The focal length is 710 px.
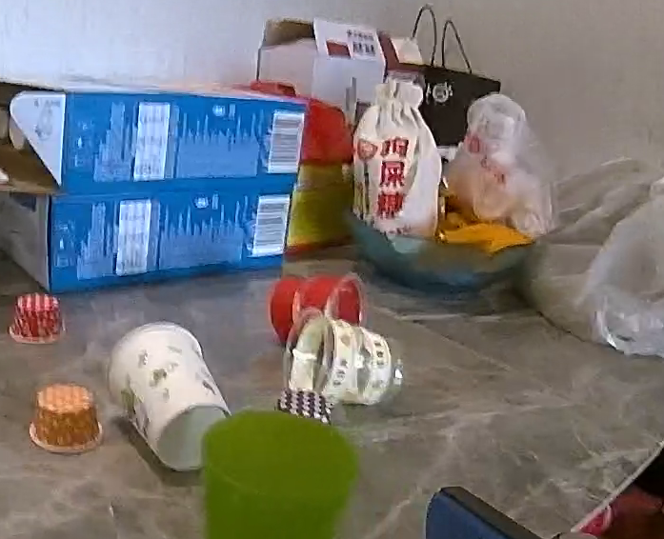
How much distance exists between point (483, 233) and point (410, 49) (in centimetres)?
51.1

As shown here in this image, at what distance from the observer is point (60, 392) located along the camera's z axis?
17.48 inches

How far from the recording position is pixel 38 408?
427mm

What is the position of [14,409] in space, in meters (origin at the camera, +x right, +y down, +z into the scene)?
(-0.225, 0.099, 0.465)

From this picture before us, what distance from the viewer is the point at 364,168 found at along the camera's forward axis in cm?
84.5

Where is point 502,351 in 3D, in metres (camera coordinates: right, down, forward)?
(0.177, 0.081, 0.716)

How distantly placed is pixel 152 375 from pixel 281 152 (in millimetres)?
455

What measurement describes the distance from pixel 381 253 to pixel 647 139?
0.562 metres

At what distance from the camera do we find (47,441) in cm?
42.7

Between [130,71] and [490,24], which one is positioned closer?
[130,71]

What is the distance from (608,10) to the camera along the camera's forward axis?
109.5cm

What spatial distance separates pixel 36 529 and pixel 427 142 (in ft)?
2.091

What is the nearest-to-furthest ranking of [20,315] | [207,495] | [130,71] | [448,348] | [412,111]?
1. [207,495]
2. [20,315]
3. [448,348]
4. [412,111]
5. [130,71]

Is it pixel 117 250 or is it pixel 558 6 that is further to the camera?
pixel 558 6

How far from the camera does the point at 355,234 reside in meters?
0.860

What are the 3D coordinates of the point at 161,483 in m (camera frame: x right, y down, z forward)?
(-0.103, 0.131, 0.414)

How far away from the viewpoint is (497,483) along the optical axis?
476mm

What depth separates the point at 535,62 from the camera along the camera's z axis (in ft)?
3.950

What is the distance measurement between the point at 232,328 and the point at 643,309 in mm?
461

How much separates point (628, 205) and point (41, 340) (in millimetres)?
734

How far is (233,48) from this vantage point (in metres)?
1.080

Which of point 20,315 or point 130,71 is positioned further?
point 130,71

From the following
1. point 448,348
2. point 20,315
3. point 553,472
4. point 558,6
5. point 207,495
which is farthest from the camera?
point 558,6
